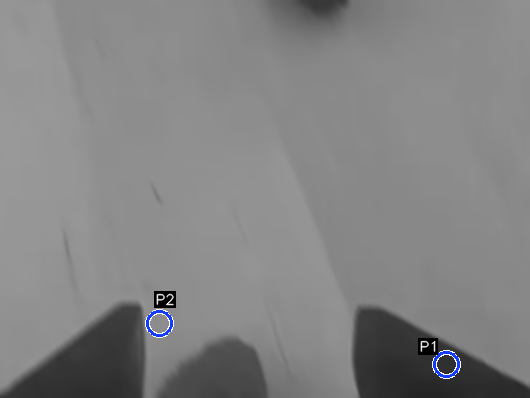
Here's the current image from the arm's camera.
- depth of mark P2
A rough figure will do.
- Close to 0.14 m.
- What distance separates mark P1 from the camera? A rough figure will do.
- I'd estimate 0.08 m.
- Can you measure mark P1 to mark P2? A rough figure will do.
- Approximately 0.08 m.
